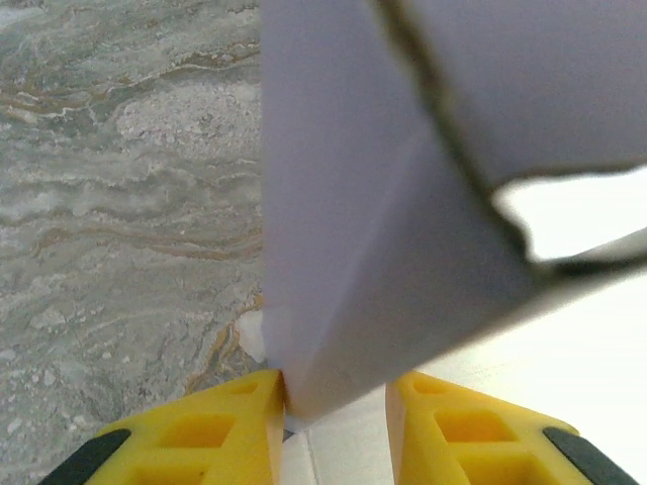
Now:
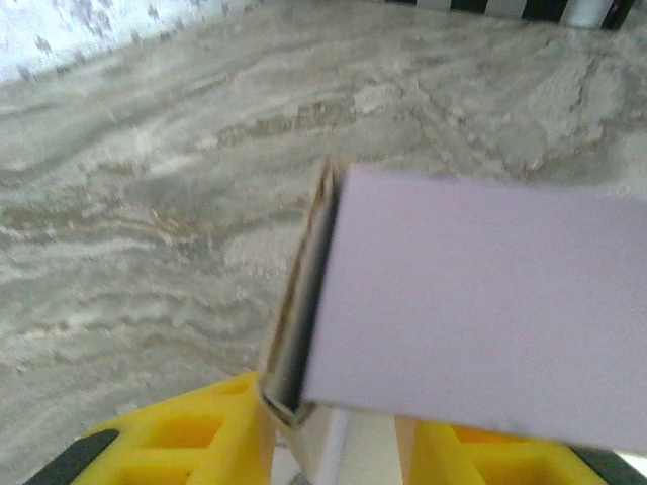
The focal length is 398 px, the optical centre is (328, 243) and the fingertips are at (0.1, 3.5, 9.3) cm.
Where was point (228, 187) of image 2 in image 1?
[94, 46]
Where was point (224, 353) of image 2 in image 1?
[154, 232]
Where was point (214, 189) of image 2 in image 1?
[75, 50]
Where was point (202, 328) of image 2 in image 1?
[116, 212]
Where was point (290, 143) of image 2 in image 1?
out of view
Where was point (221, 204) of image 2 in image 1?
[92, 68]
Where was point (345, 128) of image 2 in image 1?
out of view
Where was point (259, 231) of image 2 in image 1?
[154, 95]
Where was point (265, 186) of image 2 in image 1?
[145, 42]
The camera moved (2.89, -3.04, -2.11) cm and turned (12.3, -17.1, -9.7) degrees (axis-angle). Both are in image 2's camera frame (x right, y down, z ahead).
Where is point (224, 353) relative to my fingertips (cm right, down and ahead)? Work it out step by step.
In image 1: (154, 232)
Lens distortion: small
Without the rotation = (154, 232) rotated by (-12.3, 17.1, 9.7) degrees = (278, 298)
Disparity in y = 298 - 353 = -55 px
Pixels from centre = 298 - 243 = 55 px
Depth = (focal length × move down - pixels from centre × move ahead) / disparity = (398 × (-3.04) - 55 × (-2.11)) / (-55) = (-1209.92 - (-116.05)) / (-55) = -1093.87 / (-55) = 19.9 cm
Right of the camera = (x - centre x) × depth / focal length = (224 - 328) × 19.9 / 398 = -5.2 cm
Down from the camera = (y - centre y) × depth / focal length = (353 - 243) × 19.9 / 398 = 5.5 cm
From the fingertips = (right, down, depth) - fingertips = (-5.2, 5.5, 19.9) - (0.1, 3.5, 9.3) = (-5.3, 2.0, 10.6) cm
Would the fingertips close on that exact spot? no
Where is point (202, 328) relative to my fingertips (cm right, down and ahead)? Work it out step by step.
In image 1: (116, 212)
Lens distortion: small
Without the rotation = (116, 212) rotated by (-12.3, 17.1, 9.7) degrees = (251, 274)
Disparity in y = 274 - 328 = -54 px
Pixels from centre = 274 - 243 = 31 px
Depth = (focal length × move down - pixels from centre × move ahead) / disparity = (398 × (-3.04) - 31 × (-2.11)) / (-54) = (-1209.92 - (-65.41)) / (-54) = -1144.51 / (-54) = 21.2 cm
Right of the camera = (x - centre x) × depth / focal length = (202 - 328) × 21.2 / 398 = -6.7 cm
Down from the camera = (y - centre y) × depth / focal length = (328 - 243) × 21.2 / 398 = 4.5 cm
From the fingertips = (right, down, depth) - fingertips = (-6.7, 4.5, 21.2) - (0.1, 3.5, 9.3) = (-6.8, 1.0, 11.9) cm
Would the fingertips close on that exact spot? no
